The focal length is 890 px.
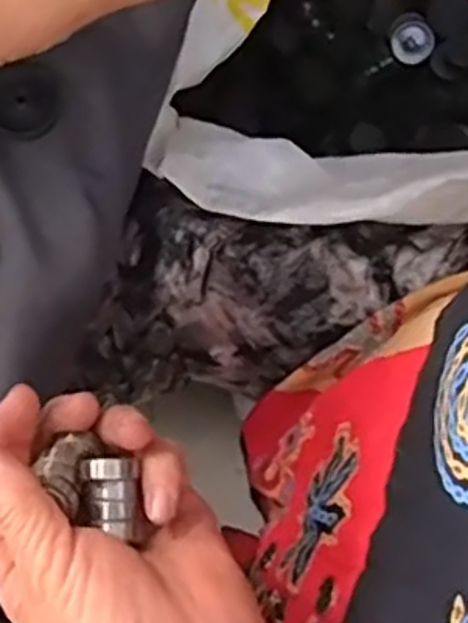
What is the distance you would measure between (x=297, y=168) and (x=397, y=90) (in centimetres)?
23.5

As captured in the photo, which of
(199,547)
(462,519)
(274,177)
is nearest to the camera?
(462,519)

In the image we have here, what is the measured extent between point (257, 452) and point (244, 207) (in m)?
0.163

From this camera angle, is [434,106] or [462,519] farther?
[434,106]

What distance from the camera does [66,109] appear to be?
0.394 metres

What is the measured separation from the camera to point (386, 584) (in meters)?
0.313

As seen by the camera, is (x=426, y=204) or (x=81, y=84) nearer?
(x=81, y=84)

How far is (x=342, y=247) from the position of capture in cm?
47.8

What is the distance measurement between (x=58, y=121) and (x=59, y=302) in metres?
0.081

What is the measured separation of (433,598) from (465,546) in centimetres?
2.3

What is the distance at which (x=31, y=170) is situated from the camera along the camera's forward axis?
0.388 meters

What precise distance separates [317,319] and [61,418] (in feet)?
0.586

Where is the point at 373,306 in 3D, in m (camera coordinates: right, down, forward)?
(0.073, -0.003, 0.468)

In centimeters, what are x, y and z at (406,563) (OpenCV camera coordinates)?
(5.8, 8.4, 30.4)

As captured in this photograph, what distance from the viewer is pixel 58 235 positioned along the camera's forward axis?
38.5cm

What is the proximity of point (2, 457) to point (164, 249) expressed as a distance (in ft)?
0.609

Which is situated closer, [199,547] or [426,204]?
[199,547]

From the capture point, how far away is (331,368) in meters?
0.473

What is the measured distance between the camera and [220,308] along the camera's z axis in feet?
1.516

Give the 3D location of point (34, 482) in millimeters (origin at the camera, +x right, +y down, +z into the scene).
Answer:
(-68, 58, 305)

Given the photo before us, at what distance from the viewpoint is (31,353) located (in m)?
0.381

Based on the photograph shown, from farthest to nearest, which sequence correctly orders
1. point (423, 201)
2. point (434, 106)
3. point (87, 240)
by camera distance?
point (434, 106) → point (423, 201) → point (87, 240)

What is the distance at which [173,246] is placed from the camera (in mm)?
464
